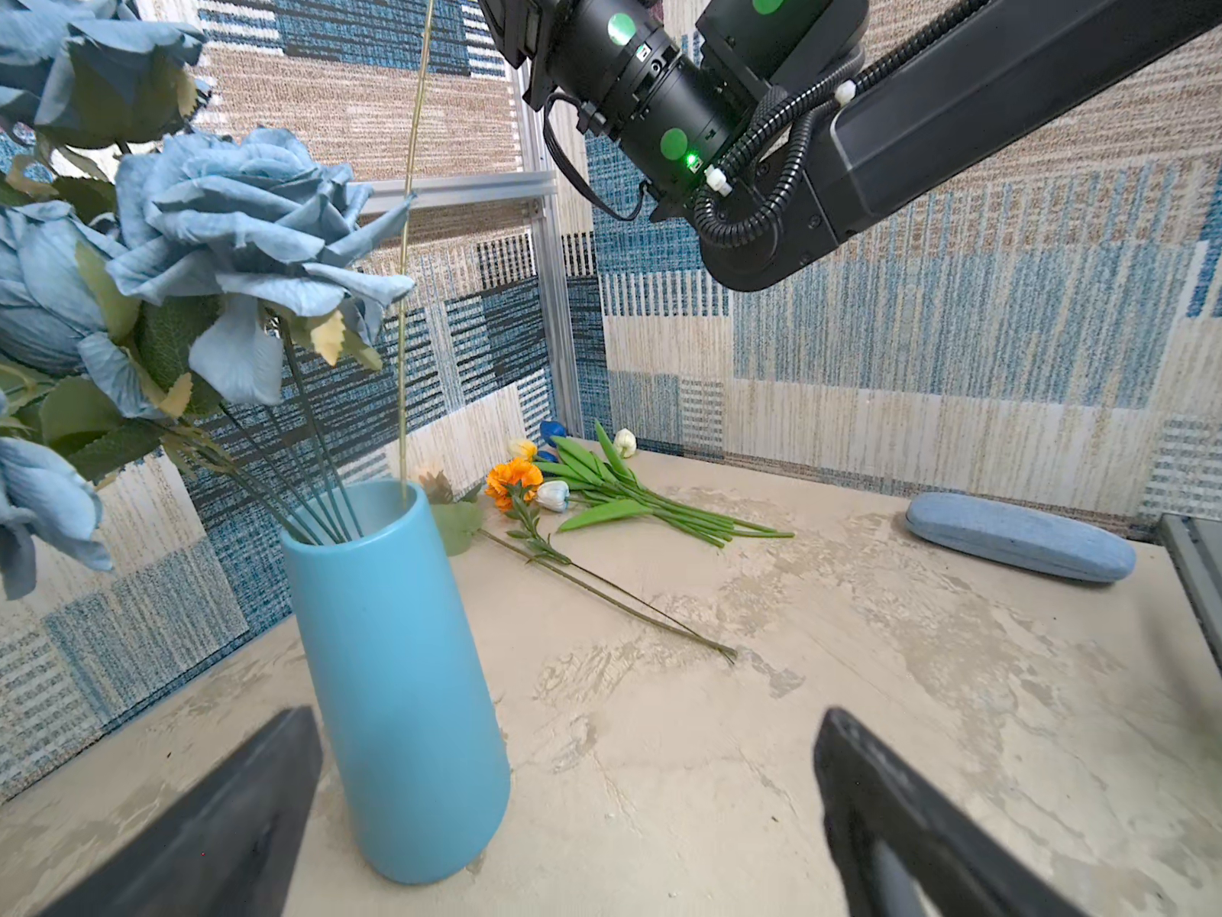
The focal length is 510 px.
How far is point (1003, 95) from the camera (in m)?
0.224
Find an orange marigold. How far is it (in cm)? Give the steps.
Pixel: (515, 472)
Endpoints: (489, 495), (541, 471)
Size in pixels = √((541 − 489)² + (495 − 471)²) = 57 px
Real size ≈ 7.5 cm
Depth = focal length × real size / size in pixels = 510 × 7.5 / 57 = 67.1 cm
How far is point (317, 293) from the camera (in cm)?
16.5
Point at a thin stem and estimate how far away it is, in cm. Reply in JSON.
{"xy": [521, 552], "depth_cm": 59.6}
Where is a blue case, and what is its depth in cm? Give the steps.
Pixel: (1019, 536)
Endpoints: (1014, 566), (1028, 508)
Size in pixels = √((1028 − 1014)² + (566 − 508)²) = 60 px
Real size ≈ 5.5 cm
Depth = focal length × real size / size in pixels = 510 × 5.5 / 60 = 46.8 cm
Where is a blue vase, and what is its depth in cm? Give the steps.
Pixel: (403, 698)
Endpoints: (347, 487), (451, 873)
Size in pixels = √((451 − 347)² + (873 − 487)²) = 400 px
Real size ≈ 22.3 cm
Depth = focal length × real size / size in pixels = 510 × 22.3 / 400 = 28.4 cm
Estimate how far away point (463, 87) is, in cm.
67.9
